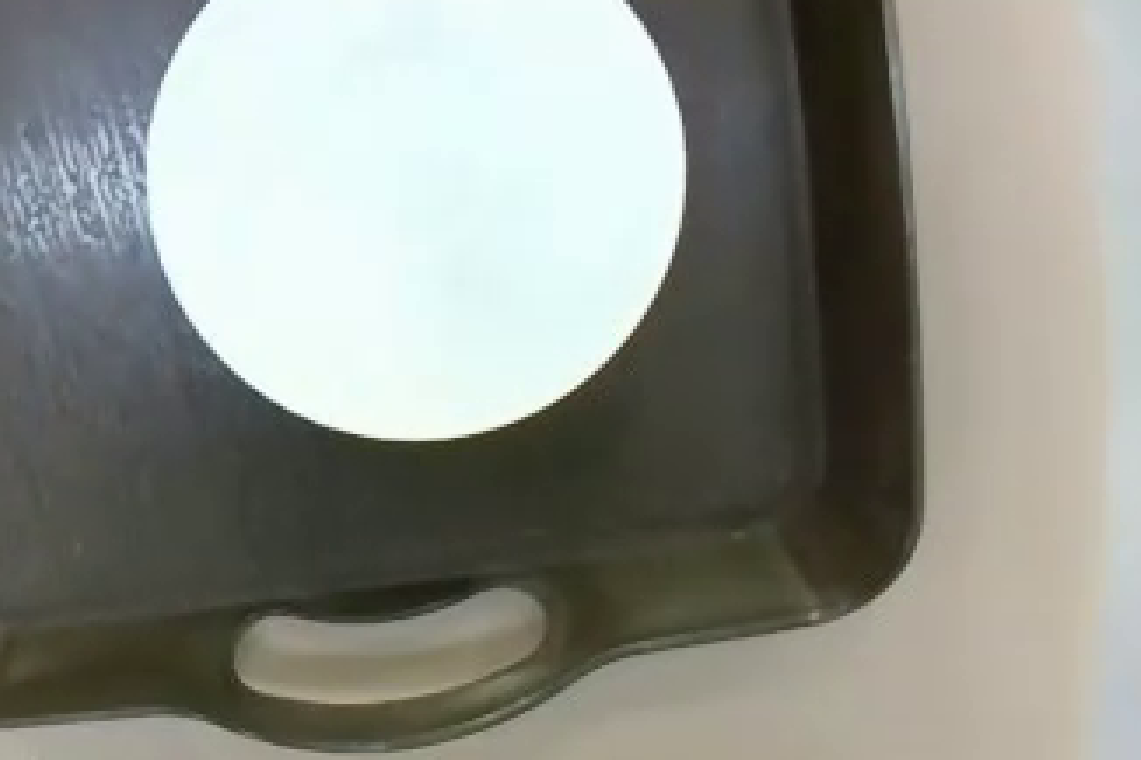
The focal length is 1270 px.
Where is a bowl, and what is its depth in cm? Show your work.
Position in the image: (414, 173)
Edges: (148, 171), (684, 171)
Size in pixels = 684 - 148 = 536 px
Actual size ≈ 11.2 cm
Distance from the camera = focal length * actual size / size in pixels = 1270 * 11.2 / 536 = 26.5 cm
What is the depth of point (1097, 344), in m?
0.328
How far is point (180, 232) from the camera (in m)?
0.262
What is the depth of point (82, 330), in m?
0.324
